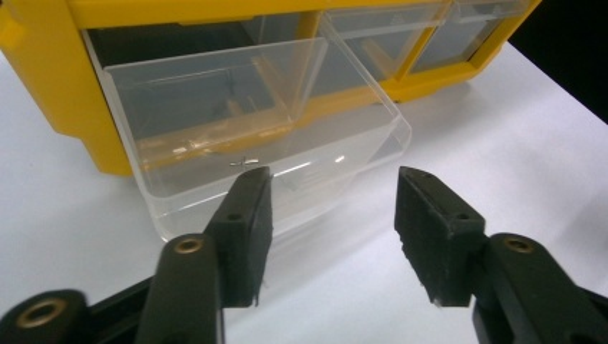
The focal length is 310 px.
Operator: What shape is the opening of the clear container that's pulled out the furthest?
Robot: It is roughly rectangular with rounded corners.
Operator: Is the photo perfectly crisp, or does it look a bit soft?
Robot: A bit soft and grainy
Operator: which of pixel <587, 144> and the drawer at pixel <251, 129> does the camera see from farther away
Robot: pixel <587, 144>
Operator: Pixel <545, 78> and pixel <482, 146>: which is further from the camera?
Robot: pixel <545, 78>
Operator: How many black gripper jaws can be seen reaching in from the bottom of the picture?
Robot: There are two black gripper jaws.
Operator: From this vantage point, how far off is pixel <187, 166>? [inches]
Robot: 8.6
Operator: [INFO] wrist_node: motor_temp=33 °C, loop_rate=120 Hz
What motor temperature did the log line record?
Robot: 33 °C
